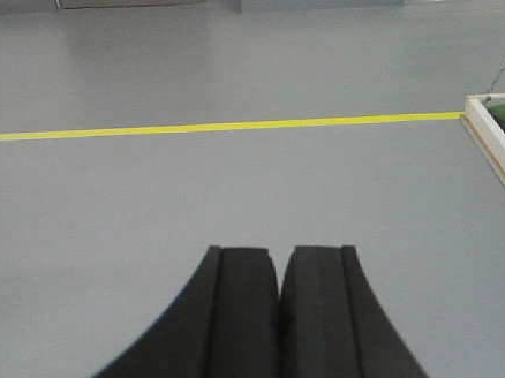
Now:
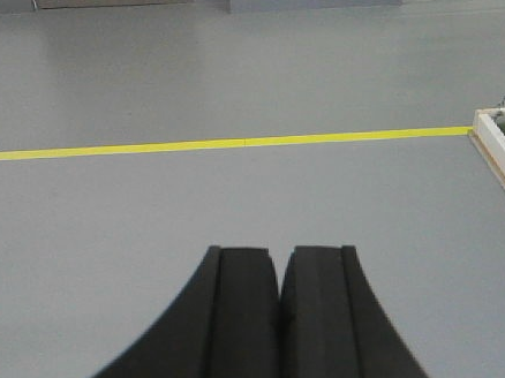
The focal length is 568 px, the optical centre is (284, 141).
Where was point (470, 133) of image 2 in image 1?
[462, 116]
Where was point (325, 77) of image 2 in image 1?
[330, 70]
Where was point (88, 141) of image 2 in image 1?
[112, 123]
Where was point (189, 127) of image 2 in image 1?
[204, 112]
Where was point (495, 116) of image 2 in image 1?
[484, 101]
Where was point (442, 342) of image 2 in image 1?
[428, 286]
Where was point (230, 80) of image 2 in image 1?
[241, 71]
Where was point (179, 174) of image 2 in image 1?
[196, 151]
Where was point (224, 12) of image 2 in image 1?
[235, 11]
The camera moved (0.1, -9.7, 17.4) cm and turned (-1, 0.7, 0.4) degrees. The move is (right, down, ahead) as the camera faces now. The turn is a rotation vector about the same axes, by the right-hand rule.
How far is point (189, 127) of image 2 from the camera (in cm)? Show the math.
In image 1: (204, 112)
Lens distortion: small
Without the rotation = (204, 112) rotated by (1, -0.7, -0.4) degrees = (197, 103)
Disparity in y = 103 - 127 = -24 px
Pixels from centre = 103 - 141 = -38 px
Depth = (focal length · move down - pixels from centre · move ahead) / disparity = (568 · (-9.7) - (-38) · 17.4) / (-24) = (-5509.6 - (-661.2)) / (-24) = -4848.4 / (-24) = 202.0 cm
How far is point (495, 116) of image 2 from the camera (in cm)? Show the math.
In image 1: (484, 101)
Lens distortion: small
Without the rotation = (484, 101) rotated by (1, -0.7, -0.4) degrees = (476, 90)
Disparity in y = 90 - 116 = -26 px
Pixels from centre = 90 - 141 = -51 px
Depth = (focal length · move down - pixels from centre · move ahead) / disparity = (568 · (-9.7) - (-51) · 17.4) / (-26) = (-5509.6 - (-887.4)) / (-26) = -4622.2 / (-26) = 177.8 cm
